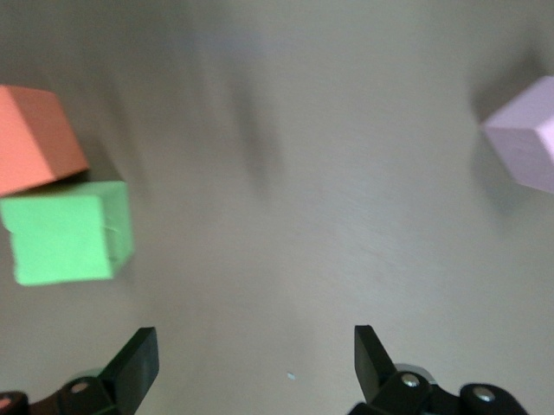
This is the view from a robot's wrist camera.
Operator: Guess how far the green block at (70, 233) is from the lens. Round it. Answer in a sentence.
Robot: The photo places the green block at (70, 233) at a depth of 21cm.
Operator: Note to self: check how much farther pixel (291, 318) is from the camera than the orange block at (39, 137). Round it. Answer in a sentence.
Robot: Depth-wise, pixel (291, 318) exceeds the orange block at (39, 137) by 10cm.
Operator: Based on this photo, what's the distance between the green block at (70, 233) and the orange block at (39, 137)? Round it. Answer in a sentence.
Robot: The straight-line distance between the green block at (70, 233) and the orange block at (39, 137) is 6cm.
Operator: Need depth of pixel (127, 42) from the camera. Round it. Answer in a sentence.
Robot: The camera sees pixel (127, 42) at a depth of 24cm.
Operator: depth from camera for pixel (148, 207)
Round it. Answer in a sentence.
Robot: Along the camera's viewing axis, pixel (148, 207) is 28cm out.
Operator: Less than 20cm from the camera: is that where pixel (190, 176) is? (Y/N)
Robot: N.
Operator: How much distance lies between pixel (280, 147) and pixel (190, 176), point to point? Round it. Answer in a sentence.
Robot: Measured in 3D, the distance from pixel (280, 147) to pixel (190, 176) is 8cm.
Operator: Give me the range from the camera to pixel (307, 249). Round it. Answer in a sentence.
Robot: The estimated depth of pixel (307, 249) from the camera is 29cm.
